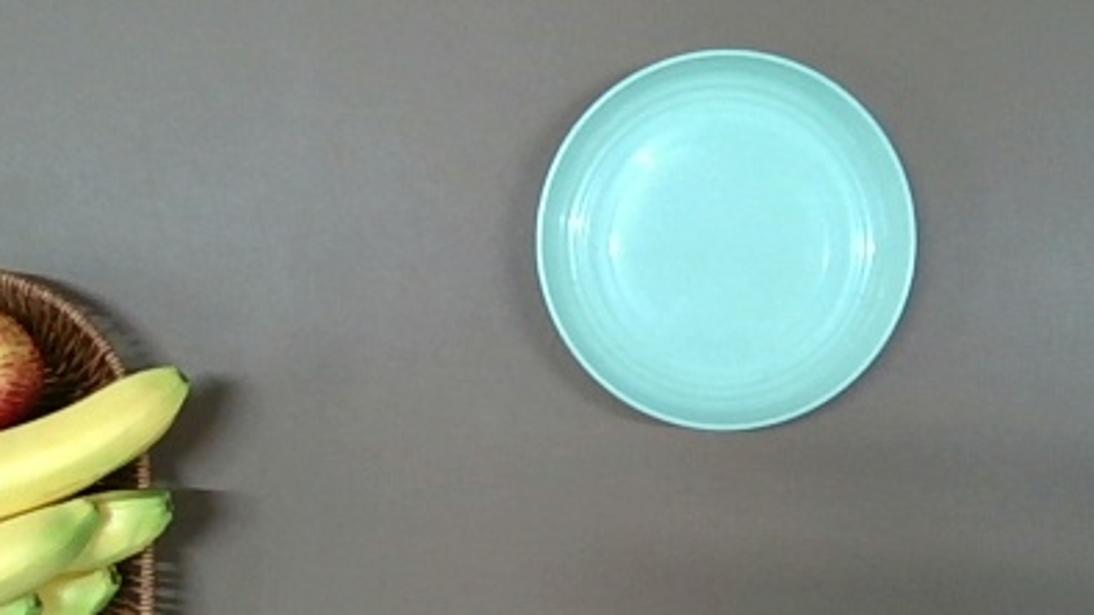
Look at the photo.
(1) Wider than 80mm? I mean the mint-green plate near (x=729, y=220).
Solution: Yep
